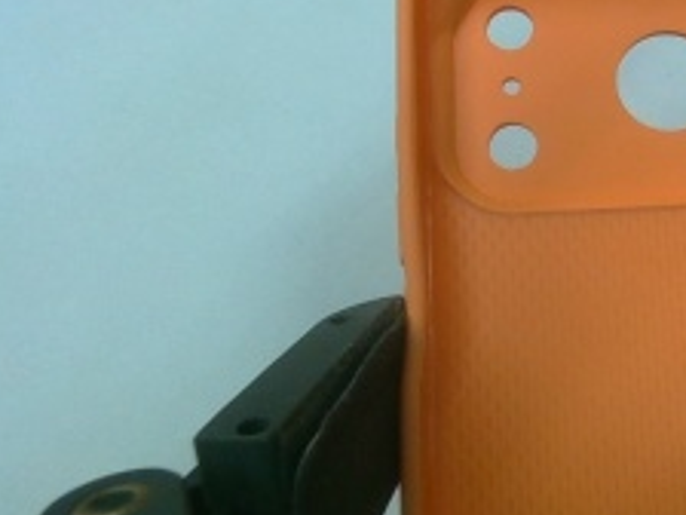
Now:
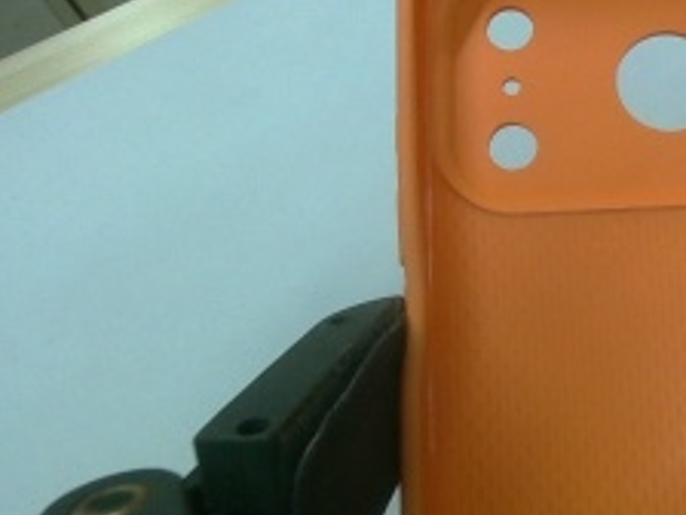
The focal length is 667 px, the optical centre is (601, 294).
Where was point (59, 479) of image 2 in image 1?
[0, 483]
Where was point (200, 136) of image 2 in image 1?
[129, 41]
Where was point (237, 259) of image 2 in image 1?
[192, 198]
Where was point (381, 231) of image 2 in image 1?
[367, 160]
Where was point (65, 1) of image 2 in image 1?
out of view
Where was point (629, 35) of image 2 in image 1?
moved
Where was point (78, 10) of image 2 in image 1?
out of view
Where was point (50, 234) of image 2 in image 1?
out of view
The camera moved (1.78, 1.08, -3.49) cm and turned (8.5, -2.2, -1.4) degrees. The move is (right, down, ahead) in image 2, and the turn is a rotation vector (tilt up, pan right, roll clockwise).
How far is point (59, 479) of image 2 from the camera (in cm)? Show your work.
In image 1: (0, 483)
Lens distortion: small
With the camera's turn undone = (0, 483) rotated by (-8.5, 2.2, 1.4) degrees = (10, 572)
Parallax in y = 572 − 479 = 93 px
Pixels from centre = 572 − 294 = 278 px
Depth = (focal length × move down − pixels from centre × move ahead) ÷ parallax = (667 × 1.08 − 278 × (-3.49)) ÷ 93 = (720.36 − (-970.22)) ÷ 93 = 1690.58 ÷ 93 = 18.2 cm
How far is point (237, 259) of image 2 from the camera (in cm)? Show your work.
In image 1: (192, 198)
Lens distortion: small
With the camera's turn undone = (192, 198) rotated by (-8.5, 2.2, 1.4) degrees = (232, 289)
Parallax in y = 289 − 259 = 30 px
Pixels from centre = 289 − 294 = -5 px
Depth = (focal length × move down − pixels from centre × move ahead) ÷ parallax = (667 × 1.08 − (-5) × (-3.49)) ÷ 30 = (720.36 − 17.45) ÷ 30 = 702.91 ÷ 30 = 23.4 cm
